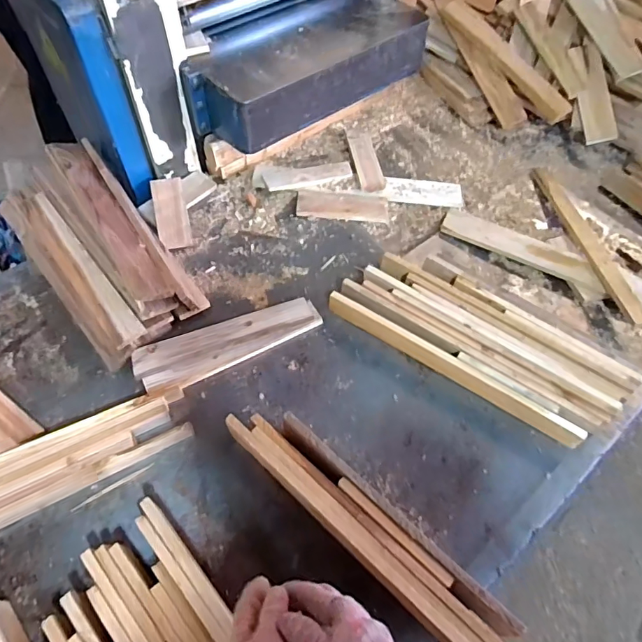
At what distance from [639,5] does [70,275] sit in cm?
149.0

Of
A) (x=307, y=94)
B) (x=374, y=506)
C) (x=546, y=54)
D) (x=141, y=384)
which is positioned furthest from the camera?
(x=546, y=54)

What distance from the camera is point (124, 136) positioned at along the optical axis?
94.6 centimetres

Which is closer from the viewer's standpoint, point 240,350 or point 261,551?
point 261,551

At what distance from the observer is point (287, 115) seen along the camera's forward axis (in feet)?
3.159

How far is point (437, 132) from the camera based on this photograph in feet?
4.135

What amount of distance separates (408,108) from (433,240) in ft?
1.581

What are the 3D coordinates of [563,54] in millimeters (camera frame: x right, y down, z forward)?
(626, -689, 1214)

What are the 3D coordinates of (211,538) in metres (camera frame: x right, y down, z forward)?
(-0.165, 0.326, 0.723)

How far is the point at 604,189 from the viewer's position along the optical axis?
3.721 ft

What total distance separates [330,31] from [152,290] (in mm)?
706

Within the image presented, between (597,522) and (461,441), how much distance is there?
81.5 cm

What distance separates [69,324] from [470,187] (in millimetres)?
933

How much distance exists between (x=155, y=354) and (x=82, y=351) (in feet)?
0.470

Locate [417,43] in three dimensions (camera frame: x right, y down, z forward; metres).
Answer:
(0.219, -0.630, 1.058)

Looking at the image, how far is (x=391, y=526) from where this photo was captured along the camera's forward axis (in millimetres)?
669

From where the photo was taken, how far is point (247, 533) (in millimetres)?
728

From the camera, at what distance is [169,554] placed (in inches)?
25.77

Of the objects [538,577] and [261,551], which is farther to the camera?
[538,577]

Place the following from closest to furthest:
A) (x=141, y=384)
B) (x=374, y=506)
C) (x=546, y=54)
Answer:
(x=374, y=506), (x=141, y=384), (x=546, y=54)

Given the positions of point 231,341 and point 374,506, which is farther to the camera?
point 231,341

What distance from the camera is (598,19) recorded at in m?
1.191

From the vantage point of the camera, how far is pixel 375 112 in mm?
1271
